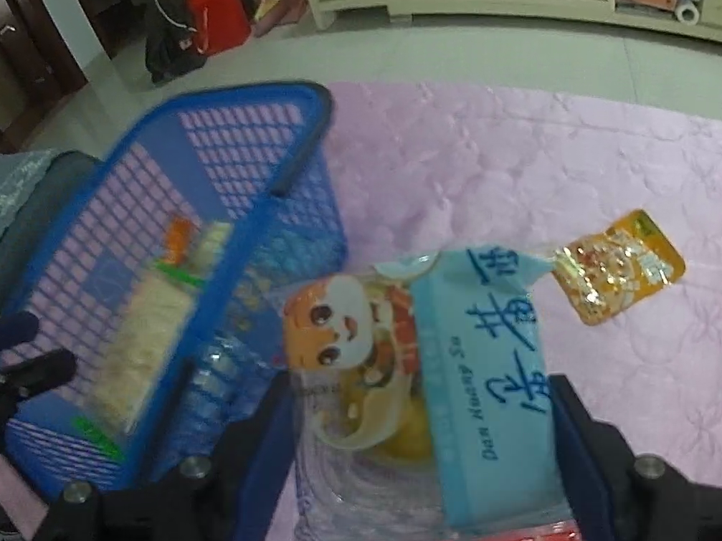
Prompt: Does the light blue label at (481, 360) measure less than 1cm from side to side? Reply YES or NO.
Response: NO

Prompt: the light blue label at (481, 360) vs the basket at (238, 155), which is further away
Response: The basket is further.

